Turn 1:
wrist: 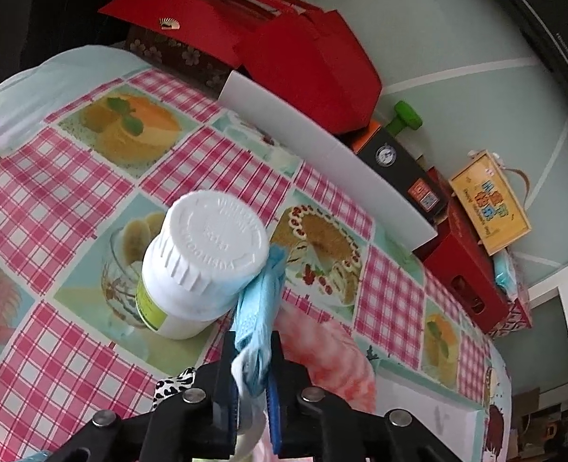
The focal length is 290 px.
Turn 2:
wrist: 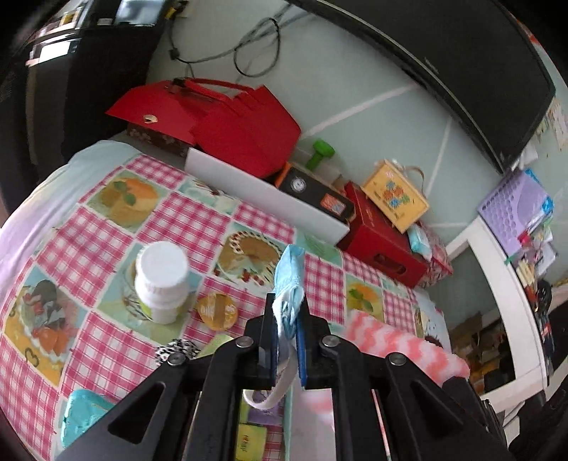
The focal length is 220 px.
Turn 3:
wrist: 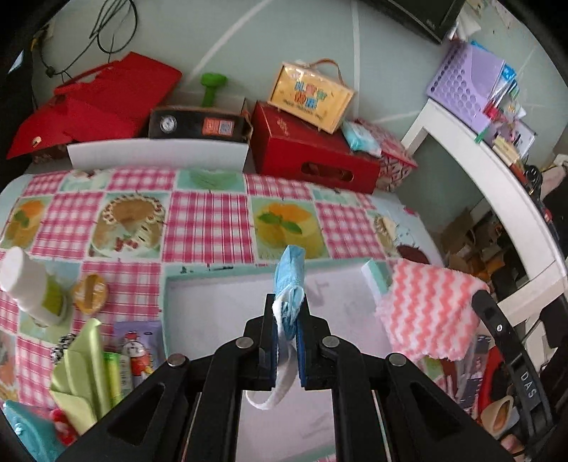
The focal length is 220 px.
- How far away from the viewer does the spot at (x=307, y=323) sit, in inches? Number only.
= 3.6
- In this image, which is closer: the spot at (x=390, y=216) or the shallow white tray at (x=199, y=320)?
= shallow white tray at (x=199, y=320)
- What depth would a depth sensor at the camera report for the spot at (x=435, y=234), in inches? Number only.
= 55.2
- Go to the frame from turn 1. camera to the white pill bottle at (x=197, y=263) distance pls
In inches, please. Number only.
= 4.4
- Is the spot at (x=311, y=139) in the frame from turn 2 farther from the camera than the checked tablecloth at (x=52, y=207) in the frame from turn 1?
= Yes
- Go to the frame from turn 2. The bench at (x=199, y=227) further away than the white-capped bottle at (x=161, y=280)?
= Yes
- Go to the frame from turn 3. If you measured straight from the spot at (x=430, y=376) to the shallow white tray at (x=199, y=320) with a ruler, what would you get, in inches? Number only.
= 14.4
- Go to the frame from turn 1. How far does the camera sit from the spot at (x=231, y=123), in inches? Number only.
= 13.0
